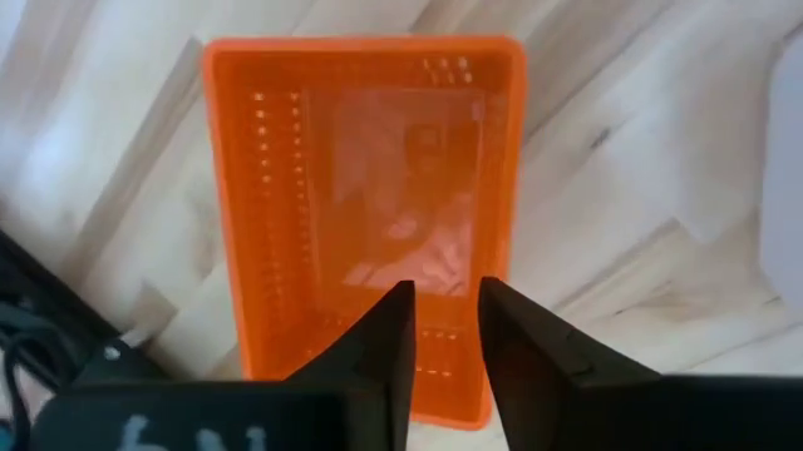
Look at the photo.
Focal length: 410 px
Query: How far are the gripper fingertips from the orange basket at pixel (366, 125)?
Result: 4.9 inches.
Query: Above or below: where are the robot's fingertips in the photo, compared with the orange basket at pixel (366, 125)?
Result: Below.
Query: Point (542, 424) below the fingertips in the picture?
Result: Yes.
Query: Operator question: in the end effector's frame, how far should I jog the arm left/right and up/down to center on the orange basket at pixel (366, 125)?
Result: Left by 1.2 inches, up by 1.2 inches.
